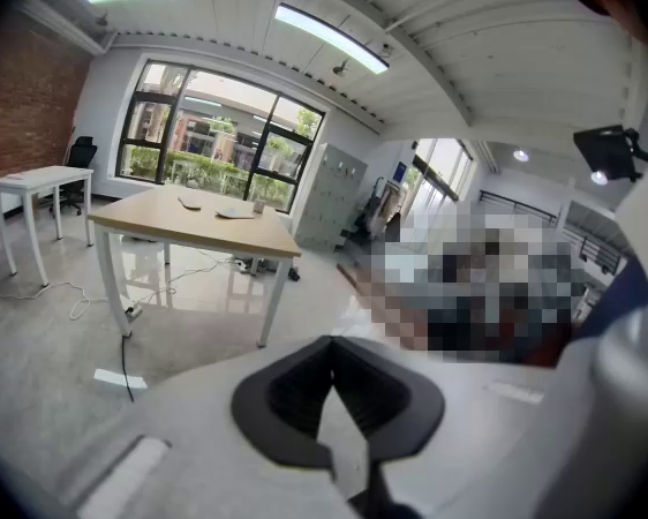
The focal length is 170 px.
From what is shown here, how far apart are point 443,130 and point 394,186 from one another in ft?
5.242

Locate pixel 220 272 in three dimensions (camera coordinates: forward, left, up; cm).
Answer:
(157.0, 102.1, -13.9)

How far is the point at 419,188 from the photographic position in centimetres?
402.8

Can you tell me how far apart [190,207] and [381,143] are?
3666 mm

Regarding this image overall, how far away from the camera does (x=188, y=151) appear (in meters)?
2.229

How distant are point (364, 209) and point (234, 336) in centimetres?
330.7

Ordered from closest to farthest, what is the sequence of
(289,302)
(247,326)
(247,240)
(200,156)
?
(247,240) < (247,326) < (289,302) < (200,156)

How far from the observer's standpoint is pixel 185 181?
244.1cm

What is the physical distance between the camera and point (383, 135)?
9.710 ft

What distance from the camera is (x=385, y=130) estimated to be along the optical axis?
2899 millimetres

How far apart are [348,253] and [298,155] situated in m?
2.210

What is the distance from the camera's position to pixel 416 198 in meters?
4.101

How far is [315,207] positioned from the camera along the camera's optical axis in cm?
286.0

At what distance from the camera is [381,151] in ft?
10.395

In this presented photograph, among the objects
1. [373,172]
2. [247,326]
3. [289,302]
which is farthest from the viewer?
[373,172]

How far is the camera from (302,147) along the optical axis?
292.0 centimetres

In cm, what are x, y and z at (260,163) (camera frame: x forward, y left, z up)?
(280.9, 117.5, 176.3)

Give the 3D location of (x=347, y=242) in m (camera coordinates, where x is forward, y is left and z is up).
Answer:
(3.878, -0.535, 0.377)

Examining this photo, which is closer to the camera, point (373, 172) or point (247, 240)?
point (247, 240)

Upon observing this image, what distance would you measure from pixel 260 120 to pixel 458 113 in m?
3.153

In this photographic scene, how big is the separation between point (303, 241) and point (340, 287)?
4.114ft

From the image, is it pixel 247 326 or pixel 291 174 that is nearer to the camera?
pixel 247 326

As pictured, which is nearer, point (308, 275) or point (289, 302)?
point (289, 302)
